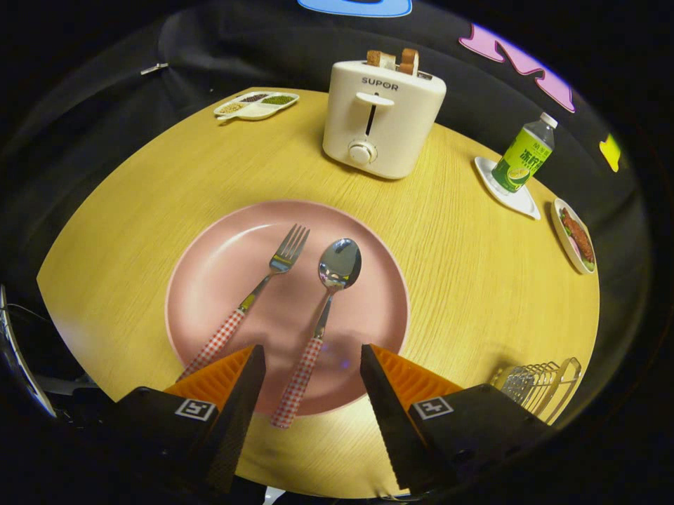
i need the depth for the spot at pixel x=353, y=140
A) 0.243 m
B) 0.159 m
A
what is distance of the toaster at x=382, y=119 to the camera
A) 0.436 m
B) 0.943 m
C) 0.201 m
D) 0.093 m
C
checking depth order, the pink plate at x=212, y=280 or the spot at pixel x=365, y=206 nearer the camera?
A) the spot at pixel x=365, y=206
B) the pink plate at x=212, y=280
B
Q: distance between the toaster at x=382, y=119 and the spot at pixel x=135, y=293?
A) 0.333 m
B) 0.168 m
A
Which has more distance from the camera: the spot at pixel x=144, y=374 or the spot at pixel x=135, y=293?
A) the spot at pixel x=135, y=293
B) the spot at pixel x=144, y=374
A
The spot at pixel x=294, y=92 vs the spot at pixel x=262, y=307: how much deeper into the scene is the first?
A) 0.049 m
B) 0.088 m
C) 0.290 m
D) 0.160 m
C
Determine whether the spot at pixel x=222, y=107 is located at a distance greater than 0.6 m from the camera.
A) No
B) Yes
A
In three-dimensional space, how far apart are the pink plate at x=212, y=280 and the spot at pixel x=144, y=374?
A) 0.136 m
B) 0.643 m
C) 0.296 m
A
